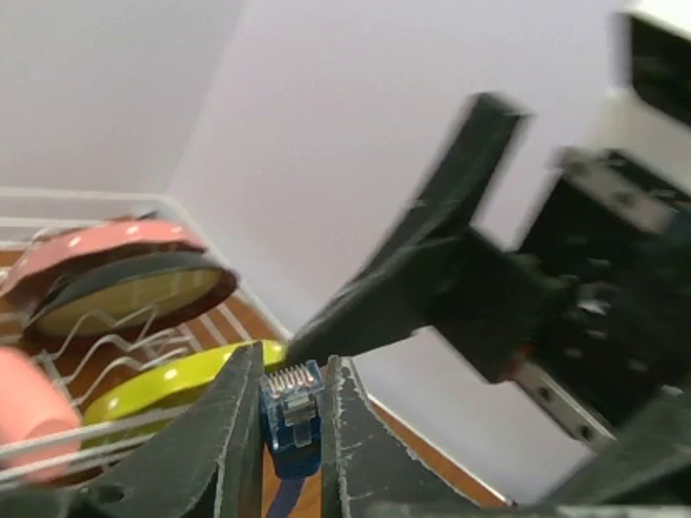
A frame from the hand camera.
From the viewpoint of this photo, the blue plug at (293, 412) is 125 millimetres away.
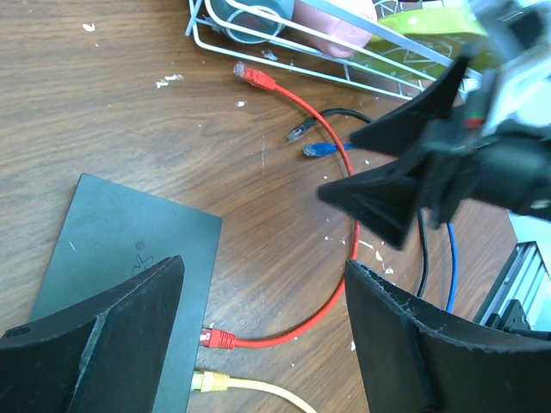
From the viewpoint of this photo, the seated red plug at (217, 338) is 244 millimetres away.
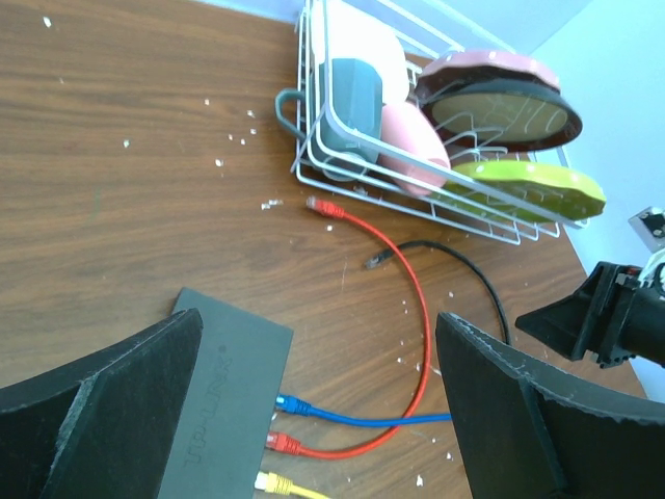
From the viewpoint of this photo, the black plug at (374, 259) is 459 millimetres away.
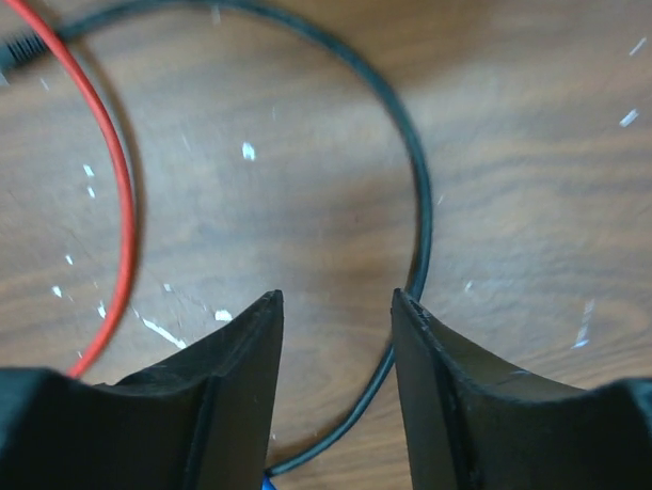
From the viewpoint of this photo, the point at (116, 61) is 200 millimetres away.
